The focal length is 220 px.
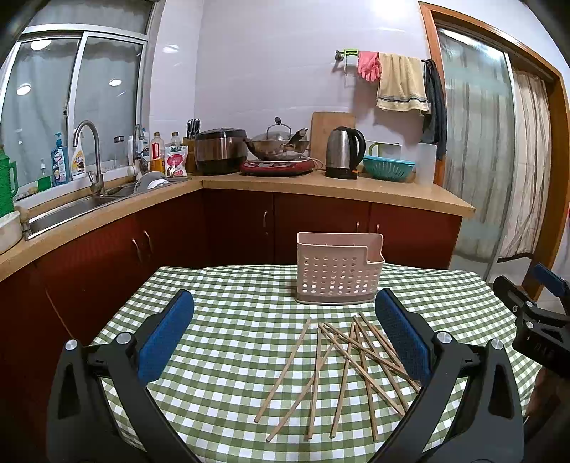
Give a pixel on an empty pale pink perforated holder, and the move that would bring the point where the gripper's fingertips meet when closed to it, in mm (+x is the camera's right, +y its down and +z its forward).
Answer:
(338,274), offset (107, 54, 297)

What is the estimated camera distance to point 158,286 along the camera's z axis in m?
0.492

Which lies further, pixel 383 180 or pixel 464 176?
pixel 464 176

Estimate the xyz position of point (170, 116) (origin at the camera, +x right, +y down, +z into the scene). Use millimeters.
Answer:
(-813, -804, 1251)

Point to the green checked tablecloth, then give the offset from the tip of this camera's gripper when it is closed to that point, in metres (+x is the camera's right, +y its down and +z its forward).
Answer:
(231, 320), offset (-0.108, 0.149, 0.277)

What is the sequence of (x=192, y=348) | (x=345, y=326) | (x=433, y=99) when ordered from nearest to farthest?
(x=192, y=348) → (x=345, y=326) → (x=433, y=99)

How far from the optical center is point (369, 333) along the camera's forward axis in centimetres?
37.0

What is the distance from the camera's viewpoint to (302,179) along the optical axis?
892mm

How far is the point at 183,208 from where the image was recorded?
85.4 cm

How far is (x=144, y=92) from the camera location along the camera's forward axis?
3.400 feet

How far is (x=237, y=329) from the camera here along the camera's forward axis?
0.385 metres

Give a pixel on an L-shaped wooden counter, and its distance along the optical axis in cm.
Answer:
(320,185), 76.1 cm

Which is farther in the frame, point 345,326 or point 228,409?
point 345,326

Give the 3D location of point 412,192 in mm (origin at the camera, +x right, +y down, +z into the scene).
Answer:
(488, -144, 731)

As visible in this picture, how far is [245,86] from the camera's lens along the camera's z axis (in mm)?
1258

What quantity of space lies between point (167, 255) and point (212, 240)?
278 mm

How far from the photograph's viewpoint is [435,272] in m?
0.556

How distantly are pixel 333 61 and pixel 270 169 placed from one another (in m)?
0.852

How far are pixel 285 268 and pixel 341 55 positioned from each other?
1218 mm

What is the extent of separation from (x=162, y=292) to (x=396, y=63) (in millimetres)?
1451
